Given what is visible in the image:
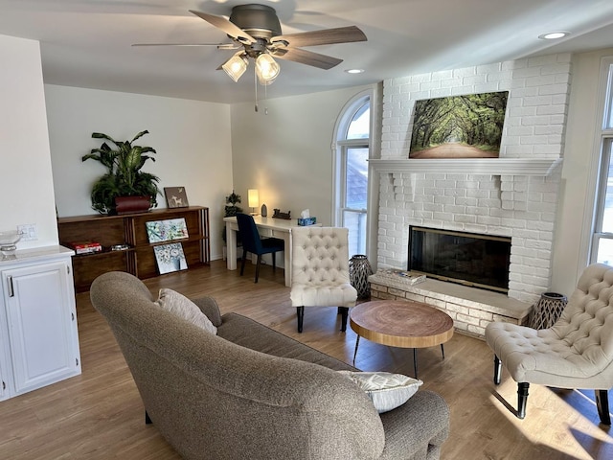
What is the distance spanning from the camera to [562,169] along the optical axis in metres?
3.41

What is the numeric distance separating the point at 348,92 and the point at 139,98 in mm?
2872

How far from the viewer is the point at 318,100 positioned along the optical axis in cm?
515

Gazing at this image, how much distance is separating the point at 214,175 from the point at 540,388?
204 inches

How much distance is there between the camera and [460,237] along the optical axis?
4.12 meters

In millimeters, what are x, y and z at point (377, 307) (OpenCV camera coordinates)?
(574, 621, 3188)

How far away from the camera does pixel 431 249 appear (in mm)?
4391

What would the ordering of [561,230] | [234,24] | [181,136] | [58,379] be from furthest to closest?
[181,136] > [561,230] > [58,379] > [234,24]

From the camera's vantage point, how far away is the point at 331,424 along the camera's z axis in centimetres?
108

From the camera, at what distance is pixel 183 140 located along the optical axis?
235 inches

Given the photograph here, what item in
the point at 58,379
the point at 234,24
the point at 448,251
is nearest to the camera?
the point at 234,24

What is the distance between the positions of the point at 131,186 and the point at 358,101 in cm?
315

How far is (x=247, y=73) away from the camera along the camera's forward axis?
394 centimetres

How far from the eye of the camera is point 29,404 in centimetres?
264

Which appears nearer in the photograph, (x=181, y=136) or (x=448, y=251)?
(x=448, y=251)

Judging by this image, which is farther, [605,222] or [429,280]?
[429,280]

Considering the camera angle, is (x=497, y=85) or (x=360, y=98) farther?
(x=360, y=98)

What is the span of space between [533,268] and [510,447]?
6.12 feet

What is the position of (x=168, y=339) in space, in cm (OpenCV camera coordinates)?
(-50, 39, 142)

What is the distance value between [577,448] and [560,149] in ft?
7.59

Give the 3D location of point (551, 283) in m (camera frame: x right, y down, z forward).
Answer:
(2.23, 0.48, 3.61)

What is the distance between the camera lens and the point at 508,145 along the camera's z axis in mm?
3643

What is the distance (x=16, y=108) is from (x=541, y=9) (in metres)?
3.43
